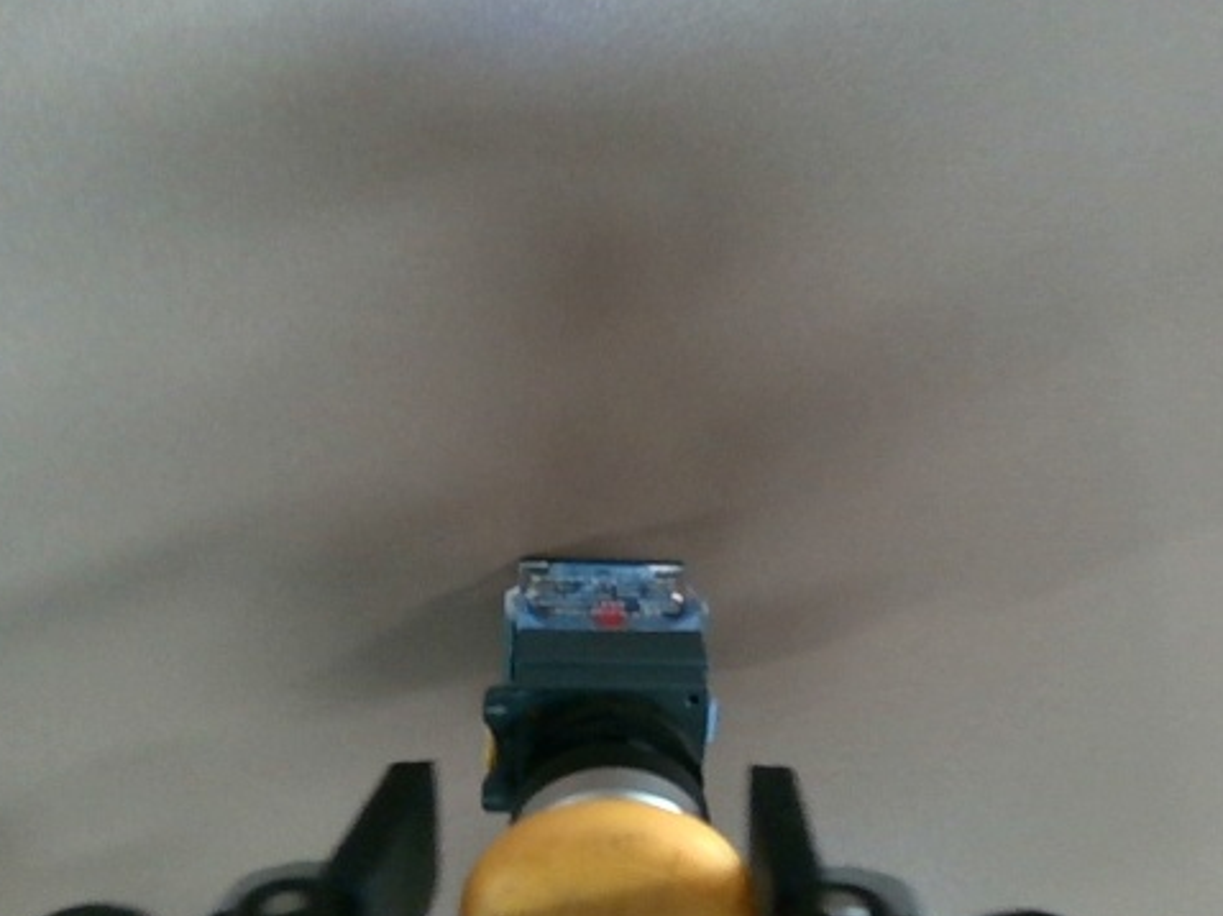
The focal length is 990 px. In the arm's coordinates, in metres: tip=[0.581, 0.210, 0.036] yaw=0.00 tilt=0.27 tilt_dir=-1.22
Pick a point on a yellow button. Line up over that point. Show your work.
Yellow button: at (610, 907)
Spot straight below the gripper: (598, 822)
Error right in the picture ≈ 0.000 m
Error up in the picture ≈ 0.019 m (as if seen from straight overhead; perspective puts the point's pixel below the landing spot)
Picture right, in the arm's axes = (cos(yaw), sin(yaw)) = (cos(0.00), sin(0.00)) = (1.000, 0.000)
Picture up, in the arm's axes = (-sin(yaw), cos(yaw)) = (0.000, 1.000)
Move = error right × picture right + error up × picture up = 0.000 × (1.000, 0.000) + 0.019 × (0.000, 1.000) = (0.000, 0.019) m
Goal = tip + move = (0.581, 0.210) + (0.000, 0.019) = (0.581, 0.229) m
Distance to move = √(0.000² + 0.019²) = 0.019 m
Lined up already (within 0.02 m)? 0.019 < 0.02, so yes
